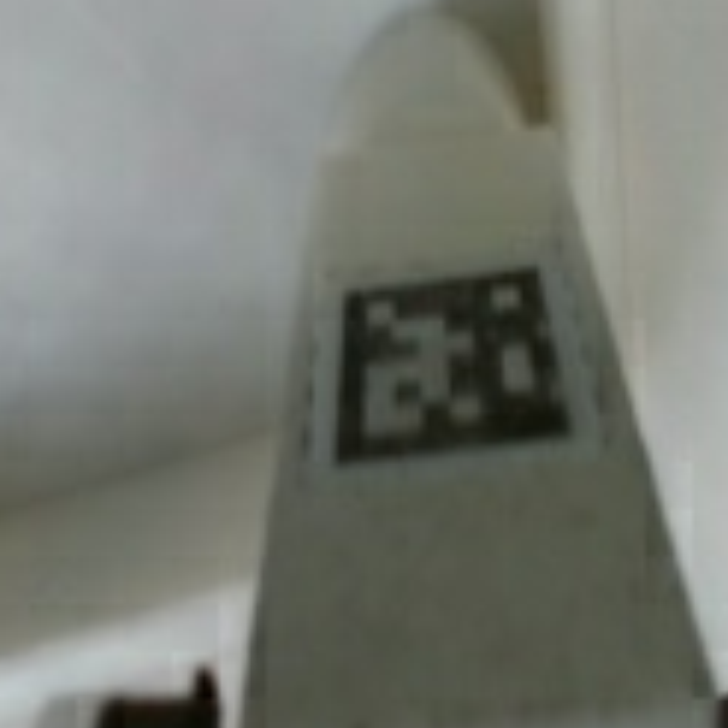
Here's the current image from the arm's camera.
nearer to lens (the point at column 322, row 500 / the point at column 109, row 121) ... the point at column 322, row 500
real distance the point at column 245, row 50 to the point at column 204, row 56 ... 6 mm
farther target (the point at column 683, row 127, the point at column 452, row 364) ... the point at column 683, row 127
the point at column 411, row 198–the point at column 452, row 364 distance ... 23 mm
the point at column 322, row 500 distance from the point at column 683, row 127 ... 66 mm
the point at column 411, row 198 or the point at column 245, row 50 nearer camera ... the point at column 411, row 198
